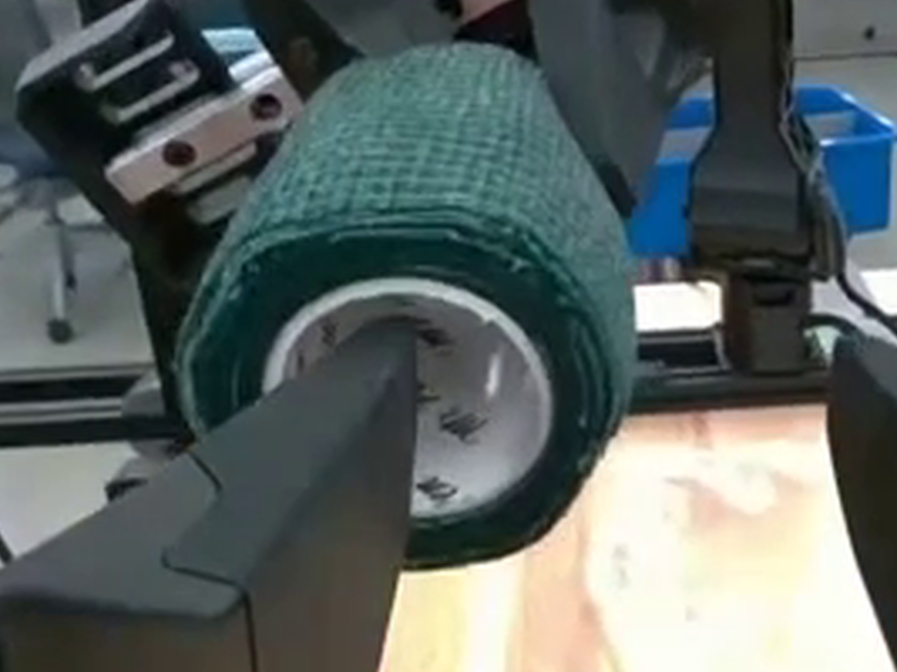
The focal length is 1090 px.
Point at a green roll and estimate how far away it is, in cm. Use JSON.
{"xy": [424, 213], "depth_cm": 10.4}
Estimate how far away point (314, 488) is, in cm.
6.9
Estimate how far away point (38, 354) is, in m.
2.635
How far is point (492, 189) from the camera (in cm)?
10.9
